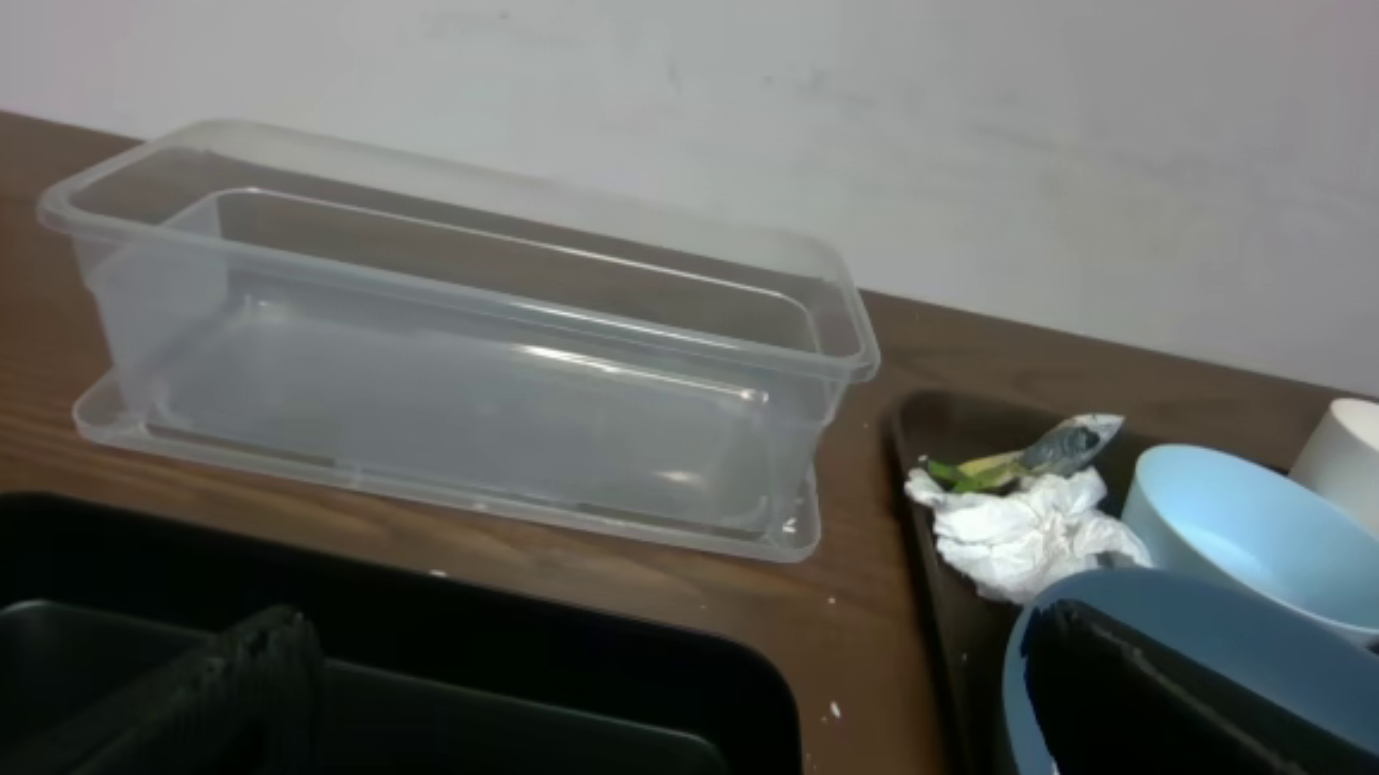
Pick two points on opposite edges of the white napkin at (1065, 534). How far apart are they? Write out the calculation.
Real span ~ 9.4 cm
Edge pixels: (939, 536), (1135, 534)
Span in pixels = sqrt((1135 - 939)**2 + (536 - 534)**2) = 196 px
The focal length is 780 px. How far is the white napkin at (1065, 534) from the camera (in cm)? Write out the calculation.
Depth = focal length * real span / span in pixels = 780 * 9.4 / 196 = 37.4 cm
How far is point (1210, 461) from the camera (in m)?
0.401
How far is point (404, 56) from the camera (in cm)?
55.6
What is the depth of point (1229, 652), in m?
0.307
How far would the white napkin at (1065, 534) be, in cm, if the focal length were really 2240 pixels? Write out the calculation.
Depth = focal length * real span / span in pixels = 2240 * 9.4 / 196 = 107.4 cm
